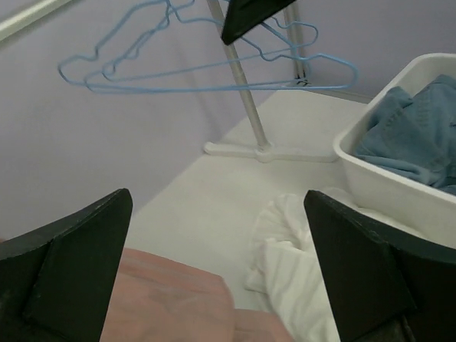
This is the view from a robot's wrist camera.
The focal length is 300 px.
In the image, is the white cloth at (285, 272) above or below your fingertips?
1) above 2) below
2)
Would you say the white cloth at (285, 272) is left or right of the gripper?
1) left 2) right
2)
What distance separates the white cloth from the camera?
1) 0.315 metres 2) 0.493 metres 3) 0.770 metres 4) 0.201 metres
2)
